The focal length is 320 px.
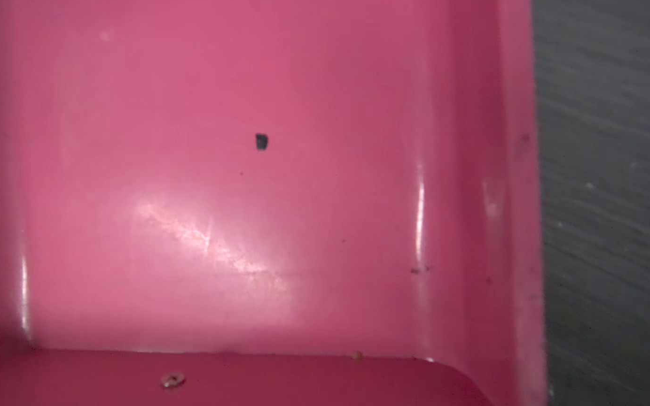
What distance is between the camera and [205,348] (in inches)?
3.90

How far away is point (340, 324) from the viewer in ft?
0.336

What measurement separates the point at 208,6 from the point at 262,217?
0.069 meters

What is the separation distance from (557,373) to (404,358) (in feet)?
0.200

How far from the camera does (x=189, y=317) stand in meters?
0.099

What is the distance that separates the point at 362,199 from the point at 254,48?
58 millimetres

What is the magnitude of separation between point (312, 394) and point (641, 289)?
0.124 metres

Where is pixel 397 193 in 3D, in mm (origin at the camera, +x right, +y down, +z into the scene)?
(22, -3, 105)

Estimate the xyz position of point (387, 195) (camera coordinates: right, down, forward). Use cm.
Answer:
(1.9, -0.2, 10.4)

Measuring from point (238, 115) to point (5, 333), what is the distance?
113 mm

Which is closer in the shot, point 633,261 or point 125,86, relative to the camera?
point 125,86

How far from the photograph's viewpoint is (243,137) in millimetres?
102

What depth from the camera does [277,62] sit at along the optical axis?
0.105m

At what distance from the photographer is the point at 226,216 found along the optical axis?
10.1cm

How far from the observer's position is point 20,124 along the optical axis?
0.330 ft

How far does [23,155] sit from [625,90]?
0.768ft

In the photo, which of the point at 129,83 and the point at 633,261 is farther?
the point at 633,261

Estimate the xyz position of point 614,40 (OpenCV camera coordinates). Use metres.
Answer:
(0.117, -0.062, 0.155)

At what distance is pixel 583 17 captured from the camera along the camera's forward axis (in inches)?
6.27

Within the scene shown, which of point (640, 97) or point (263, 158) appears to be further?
point (640, 97)

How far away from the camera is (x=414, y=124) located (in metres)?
0.106
